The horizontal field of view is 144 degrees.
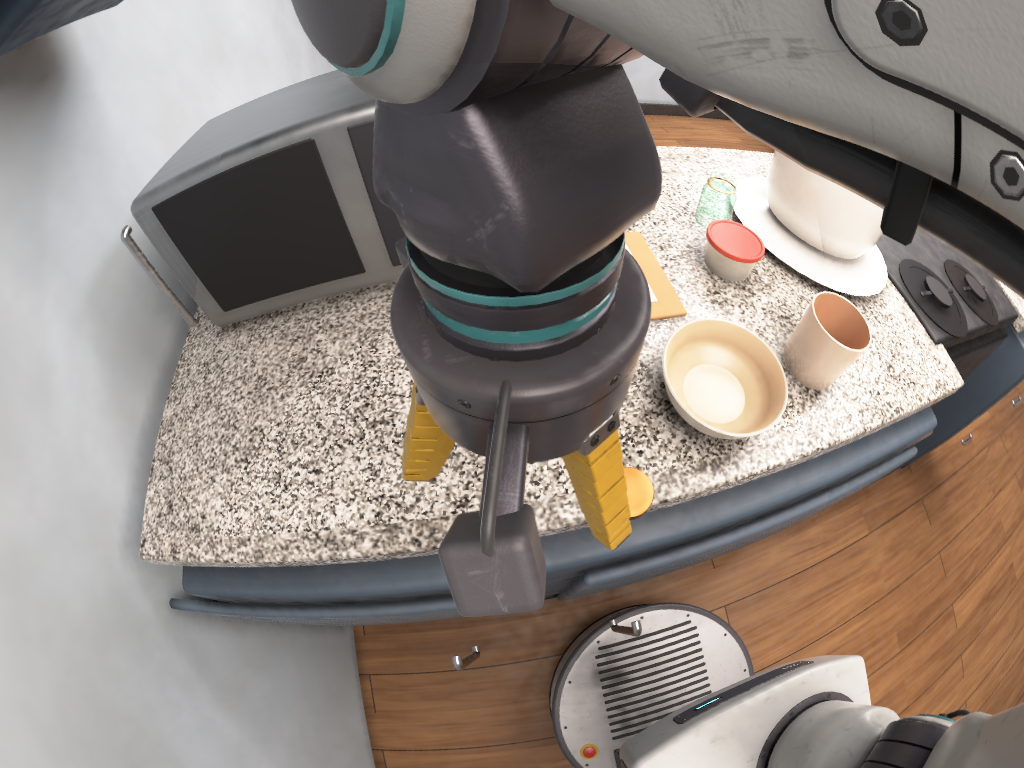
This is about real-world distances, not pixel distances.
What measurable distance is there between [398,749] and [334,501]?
45.02 inches

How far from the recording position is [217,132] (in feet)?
1.464

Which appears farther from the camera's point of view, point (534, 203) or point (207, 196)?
point (207, 196)

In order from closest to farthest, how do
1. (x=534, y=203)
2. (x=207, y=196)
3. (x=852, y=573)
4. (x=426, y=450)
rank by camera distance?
1. (x=534, y=203)
2. (x=426, y=450)
3. (x=207, y=196)
4. (x=852, y=573)

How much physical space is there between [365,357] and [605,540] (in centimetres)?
45.2

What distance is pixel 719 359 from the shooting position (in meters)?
0.504

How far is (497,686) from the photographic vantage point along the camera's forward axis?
103.0 centimetres

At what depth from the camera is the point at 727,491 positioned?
478 mm

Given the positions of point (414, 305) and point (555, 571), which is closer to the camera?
point (414, 305)

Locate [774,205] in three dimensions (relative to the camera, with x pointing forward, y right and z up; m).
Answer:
(0.628, 0.510, 0.347)

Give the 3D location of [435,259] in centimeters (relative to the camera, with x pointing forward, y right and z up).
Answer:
(9.7, -1.9, 3.1)

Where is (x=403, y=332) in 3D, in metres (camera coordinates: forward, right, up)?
(0.122, -0.033, 0.016)

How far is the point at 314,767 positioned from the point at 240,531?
2.613ft

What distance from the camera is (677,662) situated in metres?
0.836

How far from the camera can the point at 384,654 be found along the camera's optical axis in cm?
109.0

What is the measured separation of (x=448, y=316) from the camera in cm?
10.6

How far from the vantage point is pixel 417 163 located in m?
0.074

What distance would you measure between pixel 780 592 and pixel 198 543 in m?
1.615

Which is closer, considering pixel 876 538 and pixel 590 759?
pixel 590 759

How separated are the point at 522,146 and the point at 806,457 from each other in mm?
560

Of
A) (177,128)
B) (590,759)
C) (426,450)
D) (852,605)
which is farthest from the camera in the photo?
(852,605)

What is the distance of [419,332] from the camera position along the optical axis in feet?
0.398

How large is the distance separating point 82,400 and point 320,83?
0.627 meters
